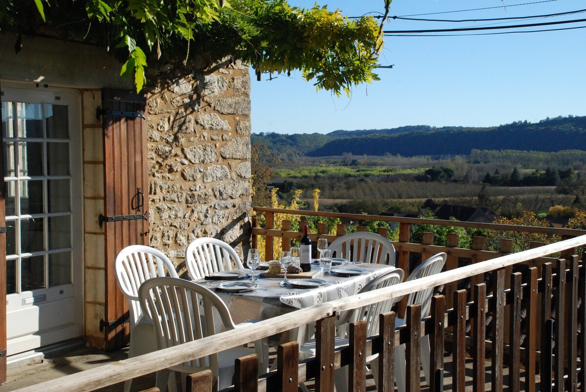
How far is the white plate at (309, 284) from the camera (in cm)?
311.7
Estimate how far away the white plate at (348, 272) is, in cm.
346.1
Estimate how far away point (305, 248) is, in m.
3.445
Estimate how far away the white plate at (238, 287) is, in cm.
302.5
